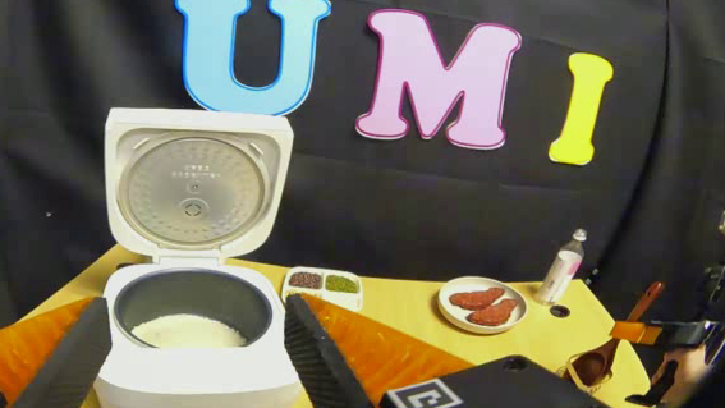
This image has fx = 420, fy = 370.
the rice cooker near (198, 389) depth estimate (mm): 325
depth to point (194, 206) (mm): 528
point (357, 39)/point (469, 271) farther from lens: point (469, 271)
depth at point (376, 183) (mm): 915
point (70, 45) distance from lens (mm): 660
